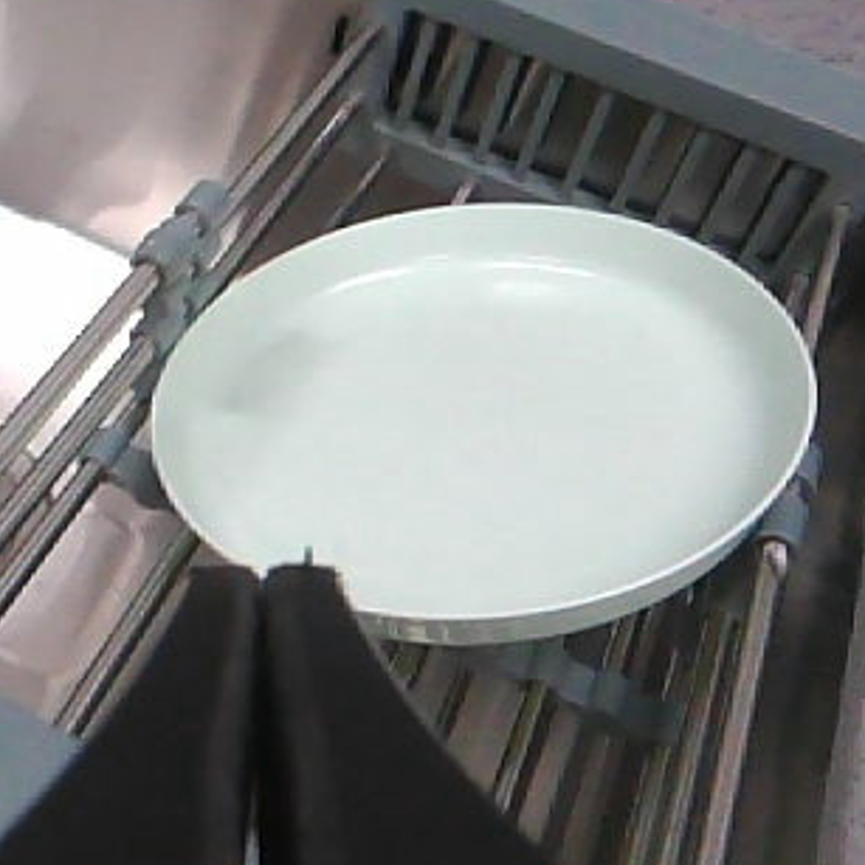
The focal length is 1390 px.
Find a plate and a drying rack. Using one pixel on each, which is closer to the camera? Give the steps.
Plate: pixel (522, 418), depth ≈ 40.4 cm
Drying rack: pixel (502, 74), depth ≈ 51.0 cm
Comparison: 40.4 < 51.0
Closer: plate
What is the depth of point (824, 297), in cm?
44.5
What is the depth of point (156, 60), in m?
0.581
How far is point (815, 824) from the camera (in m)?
0.286
